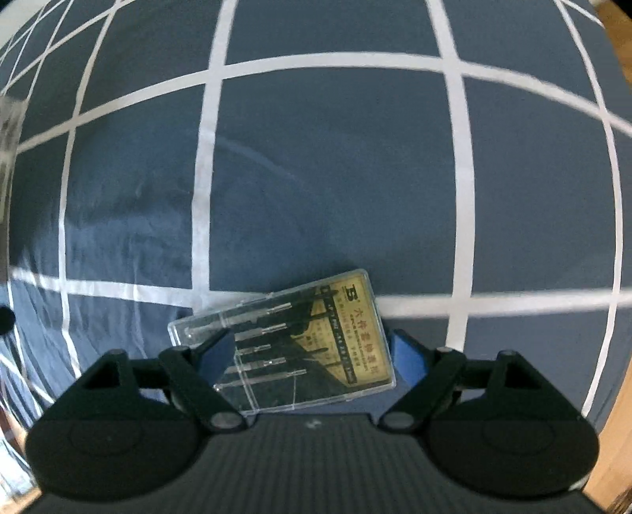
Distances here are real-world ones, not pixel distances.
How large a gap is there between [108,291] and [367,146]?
217 millimetres

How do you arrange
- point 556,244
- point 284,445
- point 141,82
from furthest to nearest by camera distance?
point 141,82, point 556,244, point 284,445

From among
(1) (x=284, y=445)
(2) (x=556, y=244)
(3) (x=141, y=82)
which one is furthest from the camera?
(3) (x=141, y=82)

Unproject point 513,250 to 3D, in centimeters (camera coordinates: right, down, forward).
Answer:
(12.4, -1.1, 14.6)

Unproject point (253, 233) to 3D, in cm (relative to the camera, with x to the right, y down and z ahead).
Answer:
(-3.4, -2.0, 16.7)

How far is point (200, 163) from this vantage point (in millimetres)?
167

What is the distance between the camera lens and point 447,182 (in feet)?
0.484

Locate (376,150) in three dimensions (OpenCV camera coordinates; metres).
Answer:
(0.036, -0.067, 0.151)

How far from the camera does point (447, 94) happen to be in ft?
0.456

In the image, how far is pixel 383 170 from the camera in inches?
6.00

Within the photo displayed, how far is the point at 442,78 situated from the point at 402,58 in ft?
0.091

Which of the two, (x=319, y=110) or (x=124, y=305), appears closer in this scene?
(x=319, y=110)

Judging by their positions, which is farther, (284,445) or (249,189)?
(249,189)

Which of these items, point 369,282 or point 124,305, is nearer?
point 369,282

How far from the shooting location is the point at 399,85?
0.143 metres

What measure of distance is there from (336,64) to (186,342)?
0.637 feet

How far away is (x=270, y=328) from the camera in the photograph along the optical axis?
15.0 centimetres

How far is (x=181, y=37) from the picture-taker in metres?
0.157

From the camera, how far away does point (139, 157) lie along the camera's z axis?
0.173 meters

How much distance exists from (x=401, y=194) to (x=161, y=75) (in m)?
0.197

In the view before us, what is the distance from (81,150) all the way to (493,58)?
1.103 ft

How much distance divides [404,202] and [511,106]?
107 mm

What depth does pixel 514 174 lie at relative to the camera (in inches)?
5.49
